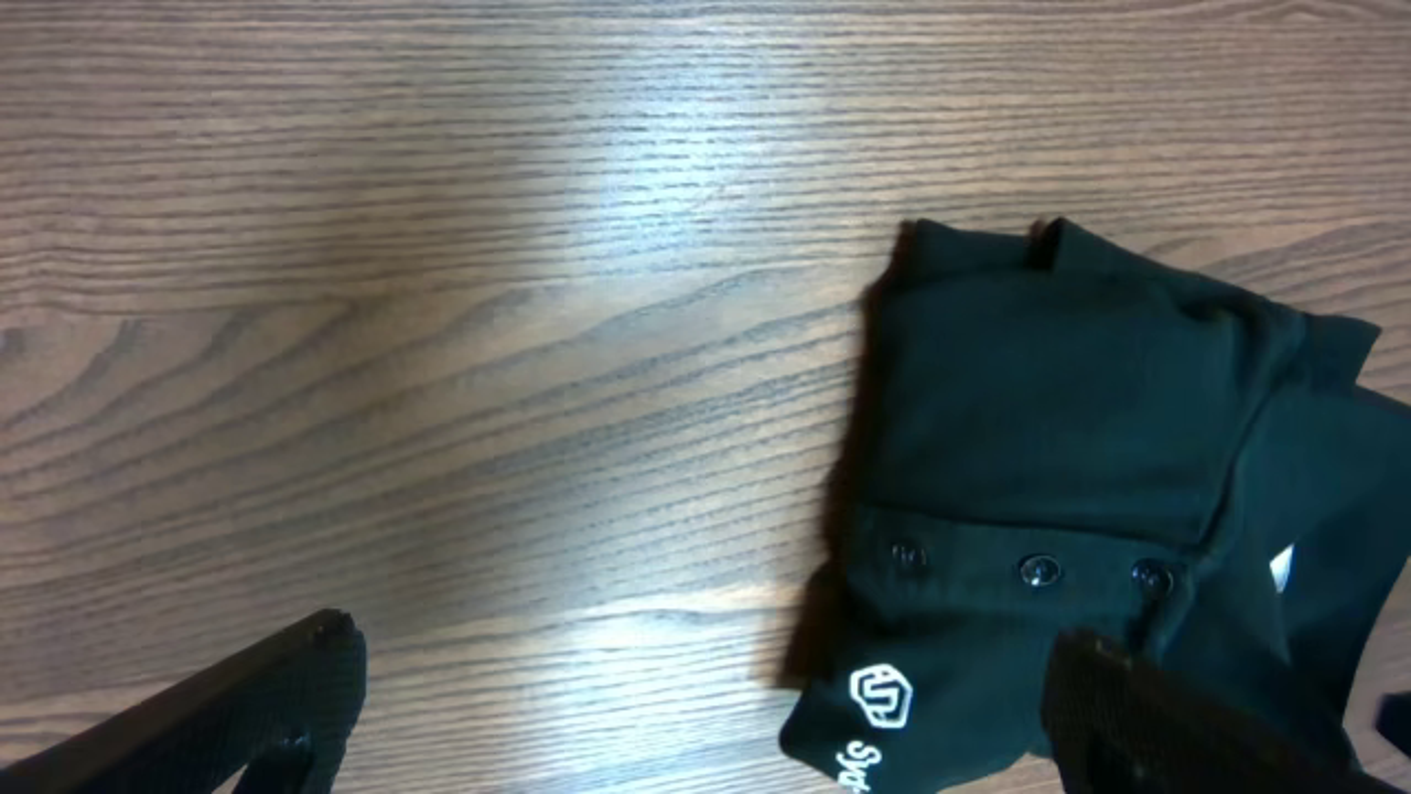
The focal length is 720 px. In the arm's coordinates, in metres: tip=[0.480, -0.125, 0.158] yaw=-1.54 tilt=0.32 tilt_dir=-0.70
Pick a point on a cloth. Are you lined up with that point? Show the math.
Cloth: at (1129, 437)
Spot straight below the gripper: (603, 395)
Error right in the image ~ 0.177 m
Error up in the image ~ -0.011 m
Image right, in the arm's axes = (cos(yaw), sin(yaw)) = (cos(-1.54), sin(-1.54)) = (0.031, -1.000)
Image up, in the arm's axes = (-sin(yaw), cos(yaw)) = (1.000, 0.031)
Move = error right * image right + error up * image up = 0.177 * (0.031, -1.000) + (-0.011) * (1.000, 0.031) = (-0.006, -0.177) m
Goal = tip + move = (0.480, -0.125) + (-0.006, -0.177) = (0.474, -0.302) m
Distance to move = sqrt((-0.006)**2 + (-0.177)**2) = 0.177 m
Lined up (within 0.02 m)? 0.177 >= 0.02, so no
